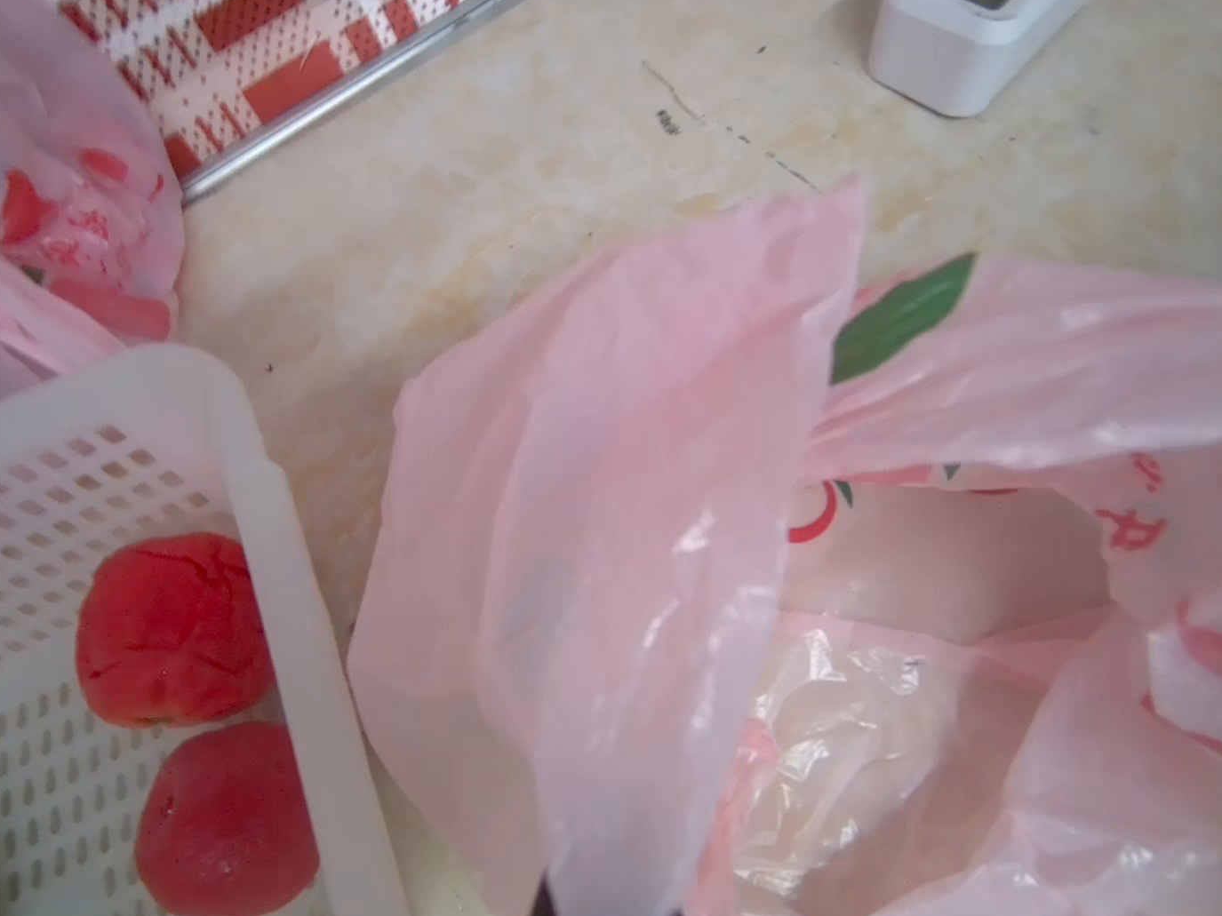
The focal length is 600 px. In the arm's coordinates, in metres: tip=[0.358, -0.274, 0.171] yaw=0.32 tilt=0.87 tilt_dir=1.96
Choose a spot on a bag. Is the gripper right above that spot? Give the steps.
Bag: at (938, 781)
Spot straight below the gripper: (629, 783)
Error right in the image ≈ 0.114 m
Error up in the image ≈ 0.001 m
Image right, in the arm's axes = (cos(yaw), sin(yaw)) = (cos(0.32), sin(0.32)) = (0.949, 0.315)
Image up, in the arm's axes = (-sin(yaw), cos(yaw)) = (-0.315, 0.949)
Move = error right × image right + error up × image up = 0.114 × (0.949, 0.315) + 0.001 × (-0.315, 0.949) = (0.108, 0.037) m
Goal = tip + move = (0.358, -0.274) + (0.108, 0.037) = (0.466, -0.237) m
Distance to move = √(0.108² + 0.037²) = 0.114 m
Lined up (within 0.02 m)? 0.114 ≥ 0.02, so no
